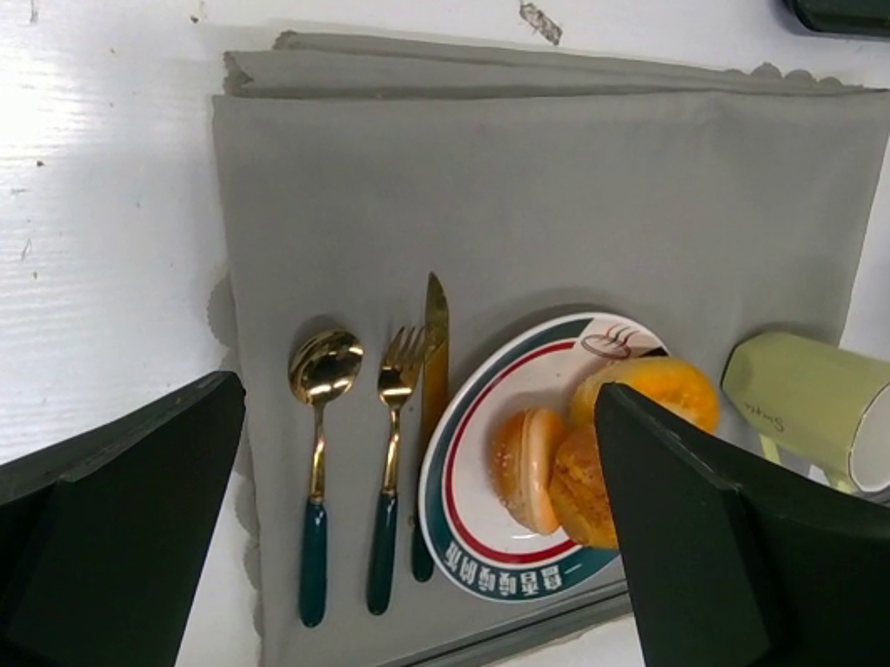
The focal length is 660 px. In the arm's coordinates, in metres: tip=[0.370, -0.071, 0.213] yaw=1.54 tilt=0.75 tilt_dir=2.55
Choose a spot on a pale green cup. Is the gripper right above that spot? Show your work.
Pale green cup: pixel (852, 412)
Going straight down, the gripper lands at: (260, 259)
Gap right in the image: about 0.324 m
Gap up in the image: about -0.102 m
Image right, in the arm's axes = (cos(yaw), sin(yaw)) = (cos(1.54), sin(1.54)) = (0.031, 1.000)
Image up, in the arm's axes = (-sin(yaw), cos(yaw)) = (-1.000, 0.031)
Move = gap right * image right + gap up * image up = 0.324 * (0.031, 1.000) + (-0.102) * (-1.000, 0.031) = (0.112, 0.321) m
New position = tip + move = (0.370, -0.071) + (0.112, 0.321) = (0.482, 0.250) m
Distance to move = sqrt(0.112^2 + 0.321^2) = 0.340 m
Lined up (within 0.02 m)? 0.340 >= 0.02, so no
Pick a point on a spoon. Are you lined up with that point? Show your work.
Spoon: pixel (325, 368)
Going straight down, the gripper lands at: (260, 259)
Gap right in the image: about 0.028 m
Gap up in the image: about -0.057 m
Image right, in the arm's axes = (cos(yaw), sin(yaw)) = (cos(1.54), sin(1.54)) = (0.031, 1.000)
Image up, in the arm's axes = (-sin(yaw), cos(yaw)) = (-1.000, 0.031)
Move = gap right * image right + gap up * image up = 0.028 * (0.031, 1.000) + (-0.057) * (-1.000, 0.031) = (0.058, 0.026) m
New position = tip + move = (0.370, -0.071) + (0.058, 0.026) = (0.428, -0.045) m
Distance to move = sqrt(0.058^2 + 0.026^2) = 0.064 m
Lined up (within 0.02 m)? 0.064 >= 0.02, so no
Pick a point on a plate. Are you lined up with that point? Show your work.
Plate: pixel (502, 562)
Going straight down, the gripper lands at: (260, 259)
Gap right in the image: about 0.142 m
Gap up in the image: about -0.211 m
Image right, in the arm's axes = (cos(yaw), sin(yaw)) = (cos(1.54), sin(1.54)) = (0.031, 1.000)
Image up, in the arm's axes = (-sin(yaw), cos(yaw)) = (-1.000, 0.031)
Move = gap right * image right + gap up * image up = 0.142 * (0.031, 1.000) + (-0.211) * (-1.000, 0.031) = (0.215, 0.135) m
New position = tip + move = (0.370, -0.071) + (0.215, 0.135) = (0.585, 0.064) m
Distance to move = sqrt(0.215^2 + 0.135^2) = 0.254 m
Lined up (within 0.02 m)? 0.254 >= 0.02, so no
